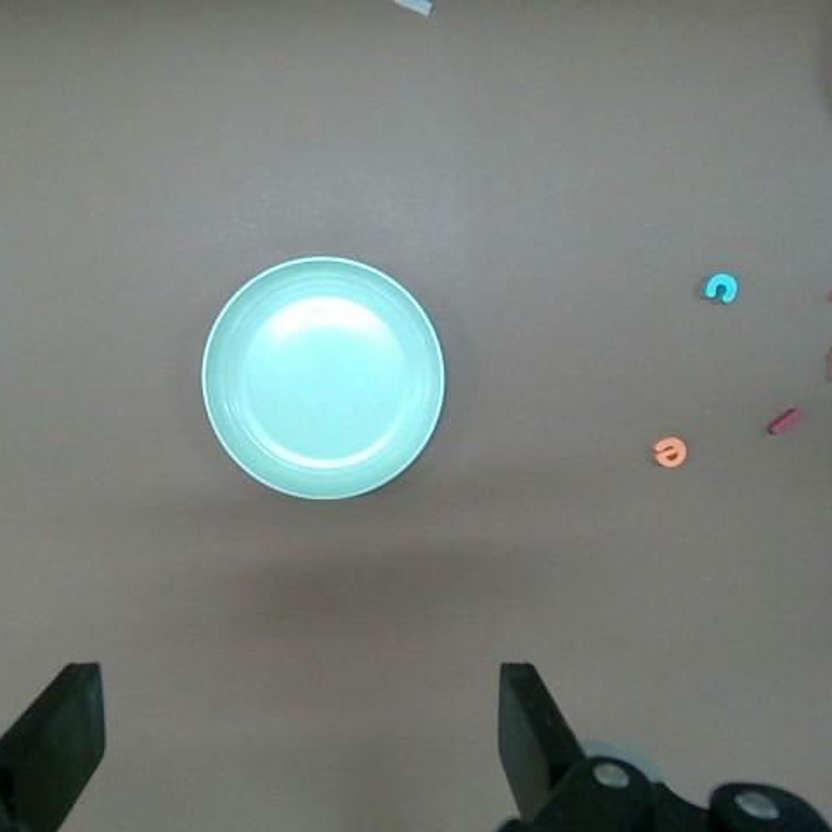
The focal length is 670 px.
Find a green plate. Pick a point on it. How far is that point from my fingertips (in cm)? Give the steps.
Where the fingertips would meet: at (303, 677), depth ≈ 16.4 cm
Green plate: at (323, 371), depth ≈ 56.6 cm
Ahead = object depth - fingertip depth = 56.6 - 16.4 = 40.2 cm
Right of the fingertips ≈ -0.8 cm
Down from the fingertips ≈ -10.6 cm
Straight-line distance = sqrt(ahead^2 + right^2 + down^2) = sqrt(40.2^2 + (-0.8)^2 + (-10.6)^2) = 41.6 cm
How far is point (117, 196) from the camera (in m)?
0.56
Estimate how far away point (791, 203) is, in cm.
54.4
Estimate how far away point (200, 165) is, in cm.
55.2
